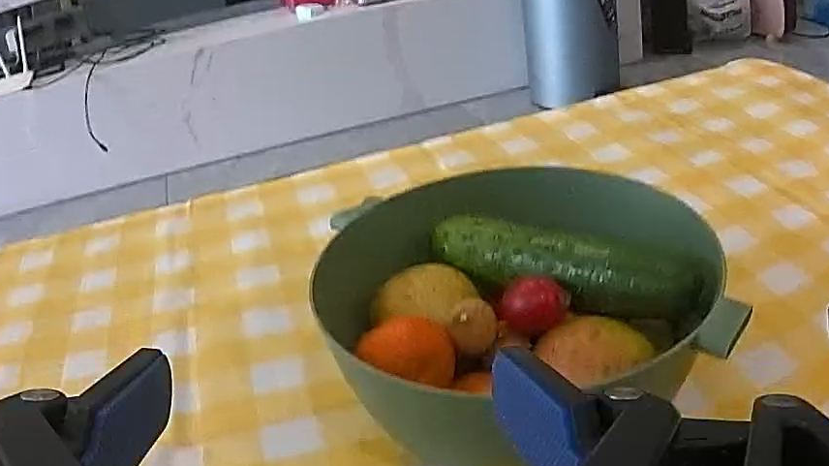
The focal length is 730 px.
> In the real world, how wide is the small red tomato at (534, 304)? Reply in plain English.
To fit around the small red tomato at (534, 304), the fingers should spread 0.029 m.
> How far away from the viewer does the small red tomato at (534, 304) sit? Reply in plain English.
The range from the camera to the small red tomato at (534, 304) is 0.315 m.
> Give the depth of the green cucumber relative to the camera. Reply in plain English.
The green cucumber sits 0.309 m from the camera.
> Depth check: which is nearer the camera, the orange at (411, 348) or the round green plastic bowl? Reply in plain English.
Between the round green plastic bowl and the orange at (411, 348), the nearer to the camera turns out to be the round green plastic bowl.
